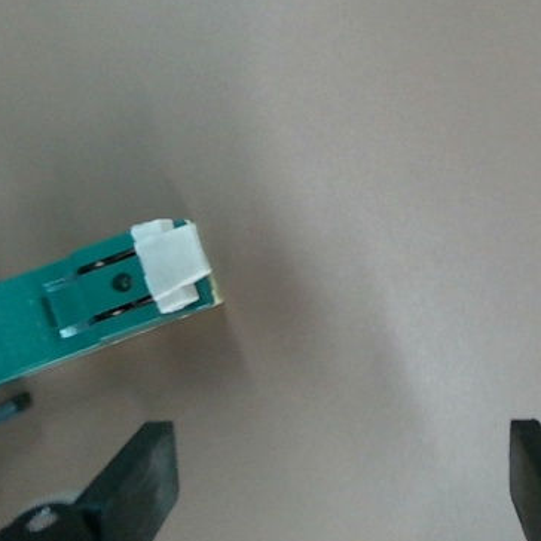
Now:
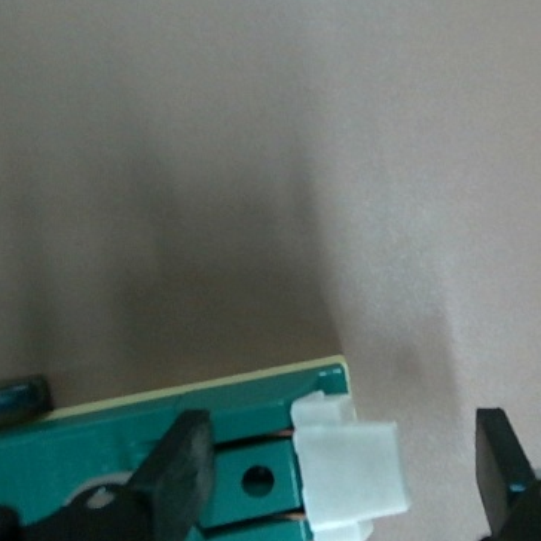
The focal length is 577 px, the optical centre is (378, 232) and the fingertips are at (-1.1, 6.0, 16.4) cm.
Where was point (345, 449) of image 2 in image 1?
[166, 246]
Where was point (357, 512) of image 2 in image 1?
[179, 281]
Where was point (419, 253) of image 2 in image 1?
[244, 143]
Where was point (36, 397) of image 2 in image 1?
out of view
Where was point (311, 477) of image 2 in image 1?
[149, 268]
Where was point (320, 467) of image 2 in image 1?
[153, 260]
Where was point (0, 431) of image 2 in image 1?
out of view
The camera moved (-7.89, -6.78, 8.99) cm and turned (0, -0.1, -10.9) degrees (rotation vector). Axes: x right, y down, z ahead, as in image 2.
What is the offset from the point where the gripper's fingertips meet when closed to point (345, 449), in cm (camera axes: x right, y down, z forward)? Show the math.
Match in image 1: (166, 246)
Lens distortion: small
Corrected for the turn = (166, 246) rotated by (0, 0.1, 10.9) degrees = (168, 206)
Parallax in y = 206 - 449 = -243 px
Pixels from centre = 206 - 232 = -26 px
Depth = (focal length * move down - pixels from centre * move ahead) / parallax = (577 * (-6.78) - (-26) * 8.99) / (-243) = (-3912.06 - (-233.74)) / (-243) = -3678.32 / (-243) = 15.1 cm
Right of the camera = (x - centre x) * depth / focal length = (345 - 378) * 15.1 / 577 = -0.9 cm
Down from the camera = (y - centre y) * depth / focal length = (449 - 232) * 15.1 / 577 = 5.7 cm
From the fingertips = (right, down, depth) - fingertips = (-0.9, 5.7, 15.1) - (-1.1, 6.0, 16.4) = (0.2, -0.3, -1.3) cm
Between the fingers? yes
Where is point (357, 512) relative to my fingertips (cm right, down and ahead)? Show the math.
Match in image 1: (179, 281)
Lens distortion: small
Corrected for the turn = (179, 281) rotated by (0, 0.1, 10.9) degrees = (174, 243)
Parallax in y = 243 - 512 = -269 px
Pixels from centre = 243 - 232 = 11 px
Depth = (focal length * move down - pixels from centre * move ahead) / parallax = (577 * (-6.78) - 11 * 8.99) / (-269) = (-3912.06 - 98.89) / (-269) = -4010.95 / (-269) = 14.9 cm
Right of the camera = (x - centre x) * depth / focal length = (357 - 378) * 14.9 / 577 = -0.5 cm
Down from the camera = (y - centre y) * depth / focal length = (512 - 232) * 14.9 / 577 = 7.2 cm
From the fingertips = (right, down, depth) - fingertips = (-0.5, 7.2, 14.9) - (-1.1, 6.0, 16.4) = (0.6, 1.2, -1.5) cm
Between the fingers? maybe
